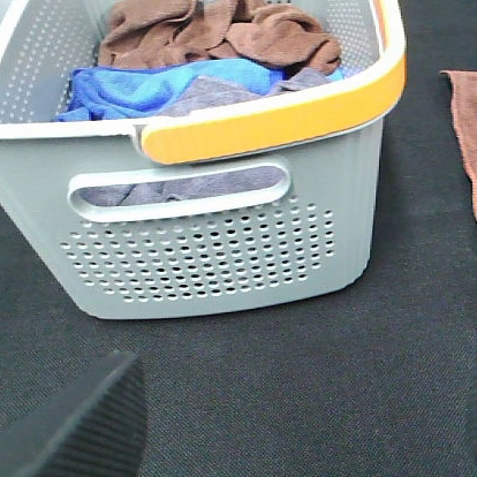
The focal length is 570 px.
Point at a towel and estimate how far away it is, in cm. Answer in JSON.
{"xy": [160, 28], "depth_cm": 56.3}
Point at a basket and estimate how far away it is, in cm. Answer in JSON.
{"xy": [286, 241], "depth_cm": 37.1}
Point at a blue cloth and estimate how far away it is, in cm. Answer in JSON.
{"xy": [106, 93], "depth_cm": 48.2}
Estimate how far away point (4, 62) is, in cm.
39.6
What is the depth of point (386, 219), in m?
0.482
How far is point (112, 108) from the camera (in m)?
0.477
